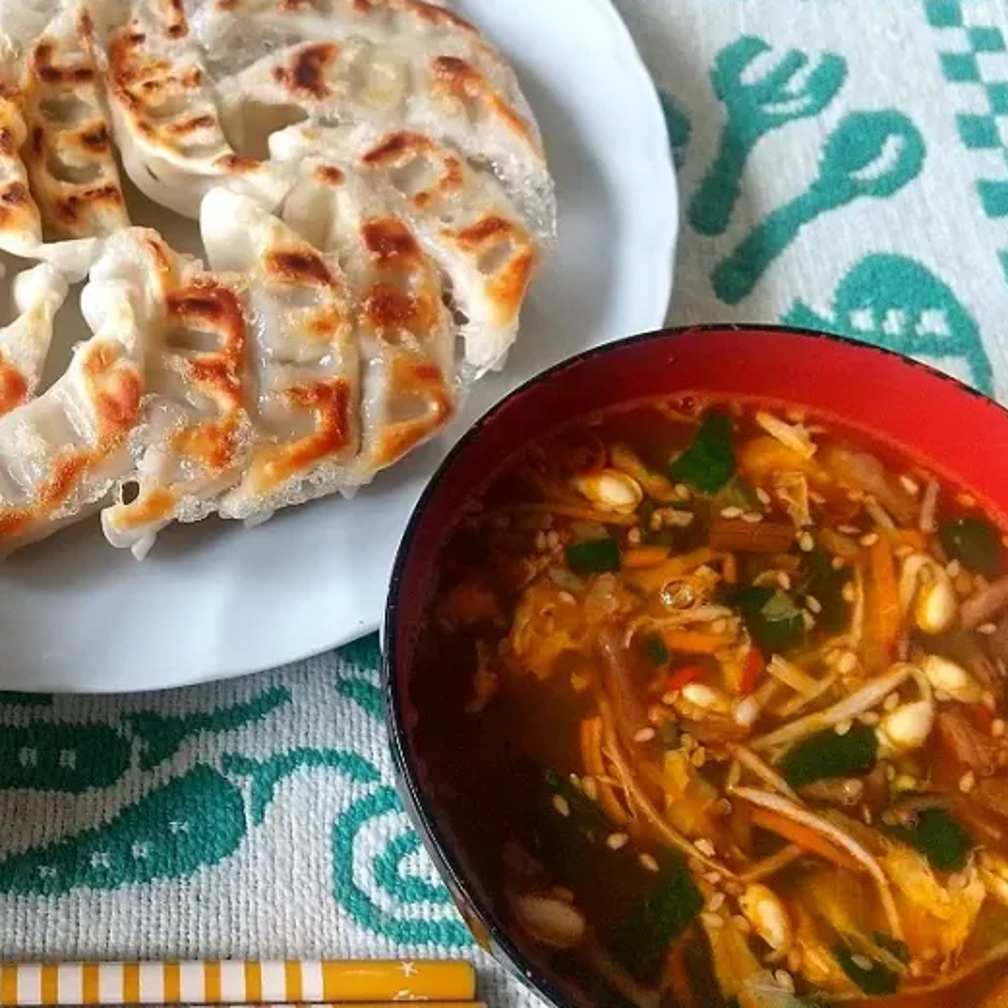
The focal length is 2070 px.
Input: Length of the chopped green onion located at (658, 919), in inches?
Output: 0.7
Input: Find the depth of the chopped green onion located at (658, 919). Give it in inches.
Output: 13.2
